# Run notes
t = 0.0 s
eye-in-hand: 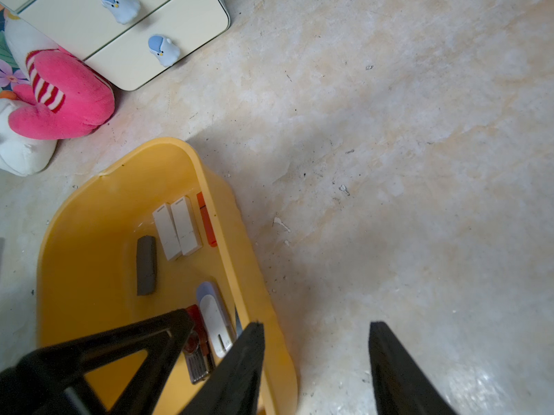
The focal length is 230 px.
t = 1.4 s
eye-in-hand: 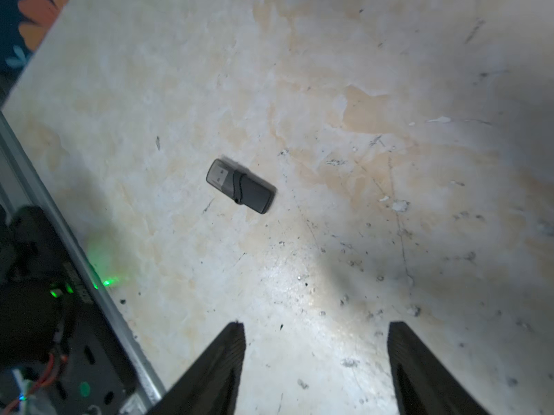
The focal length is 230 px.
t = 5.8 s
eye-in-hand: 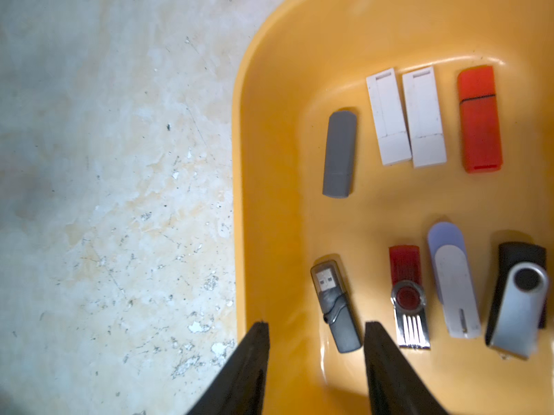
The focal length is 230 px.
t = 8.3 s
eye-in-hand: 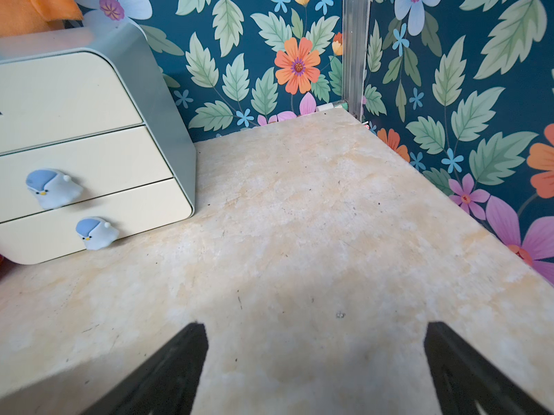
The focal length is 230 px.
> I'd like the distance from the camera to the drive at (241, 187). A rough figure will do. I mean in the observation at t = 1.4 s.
17 cm
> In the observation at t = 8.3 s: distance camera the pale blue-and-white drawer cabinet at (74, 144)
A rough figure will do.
21 cm
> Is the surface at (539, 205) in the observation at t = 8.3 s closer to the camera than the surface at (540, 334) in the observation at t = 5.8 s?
no
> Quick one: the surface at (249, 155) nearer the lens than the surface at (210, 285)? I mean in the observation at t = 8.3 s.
no
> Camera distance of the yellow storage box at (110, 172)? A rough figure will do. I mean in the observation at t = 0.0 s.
23 cm
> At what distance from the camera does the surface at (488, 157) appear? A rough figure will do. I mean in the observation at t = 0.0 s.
16 cm
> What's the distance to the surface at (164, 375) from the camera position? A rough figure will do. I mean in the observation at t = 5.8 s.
23 cm
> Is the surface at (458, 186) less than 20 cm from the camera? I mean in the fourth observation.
no
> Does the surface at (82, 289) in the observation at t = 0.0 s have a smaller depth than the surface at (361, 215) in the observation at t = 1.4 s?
no
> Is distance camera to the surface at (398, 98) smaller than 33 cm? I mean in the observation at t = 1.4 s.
yes
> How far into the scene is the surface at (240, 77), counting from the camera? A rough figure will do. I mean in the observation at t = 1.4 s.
18 cm
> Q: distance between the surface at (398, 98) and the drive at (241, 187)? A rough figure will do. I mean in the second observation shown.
12 cm
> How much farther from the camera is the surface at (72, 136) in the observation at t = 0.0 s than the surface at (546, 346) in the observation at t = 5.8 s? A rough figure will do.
25 cm
